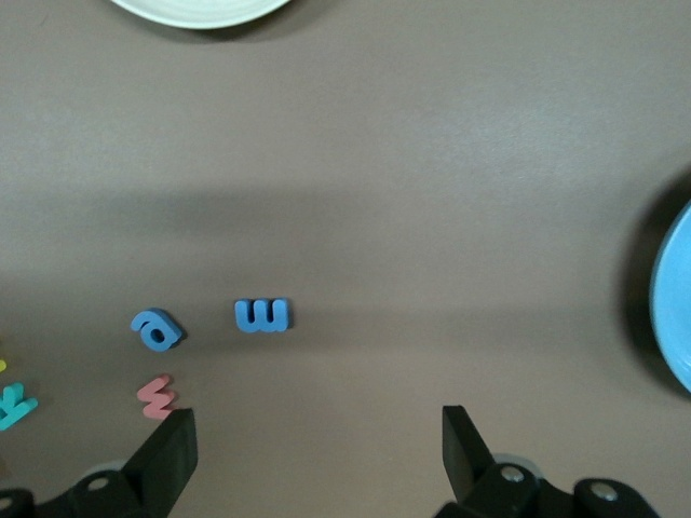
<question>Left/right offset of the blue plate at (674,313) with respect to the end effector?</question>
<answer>Roughly 0.236 metres right.</answer>
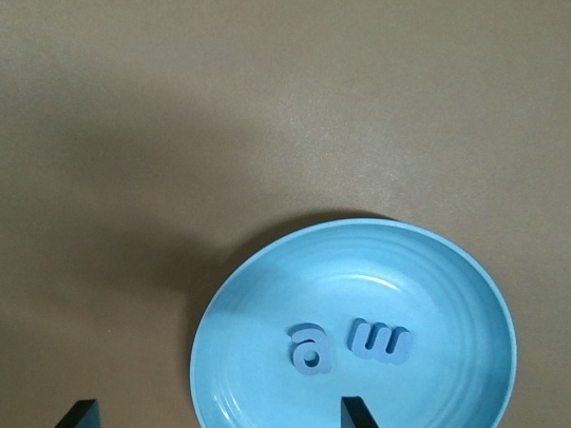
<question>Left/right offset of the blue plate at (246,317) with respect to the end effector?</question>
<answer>Roughly 0.011 metres right.</answer>
